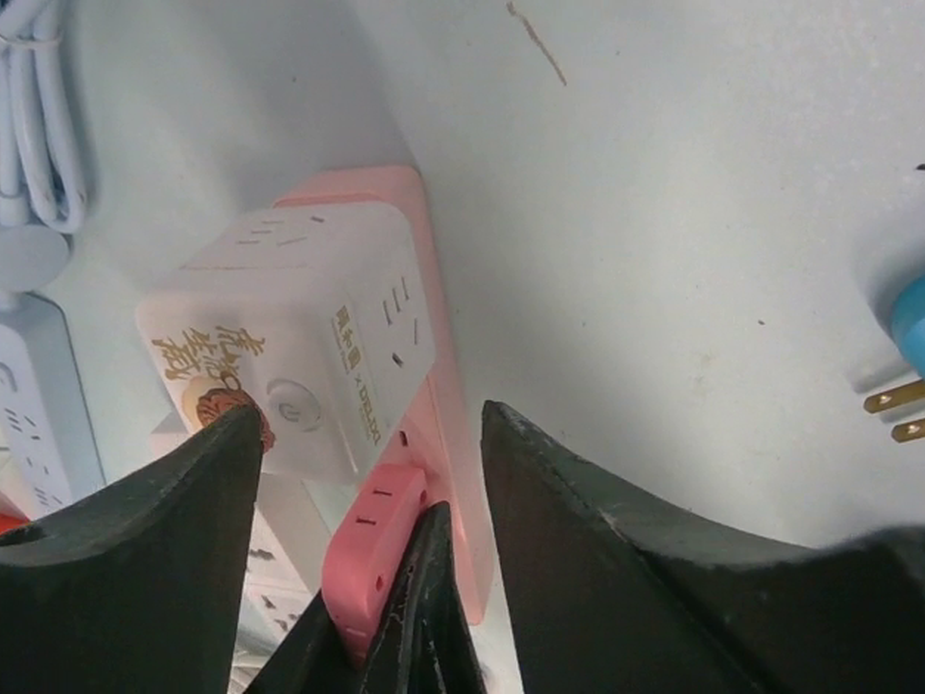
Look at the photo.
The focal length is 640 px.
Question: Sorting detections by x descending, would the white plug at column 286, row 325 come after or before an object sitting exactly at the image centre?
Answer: after

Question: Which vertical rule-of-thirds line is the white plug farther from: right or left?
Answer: right

